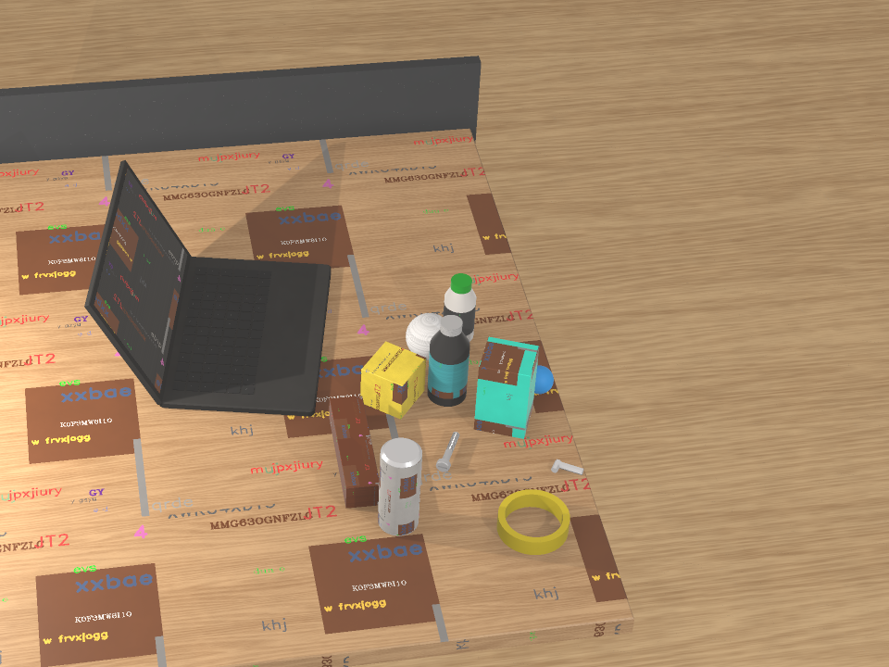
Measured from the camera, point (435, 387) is 9.2ft away.
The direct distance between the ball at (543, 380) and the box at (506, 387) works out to 0.4ft.
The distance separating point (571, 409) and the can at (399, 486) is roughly 4.1ft.
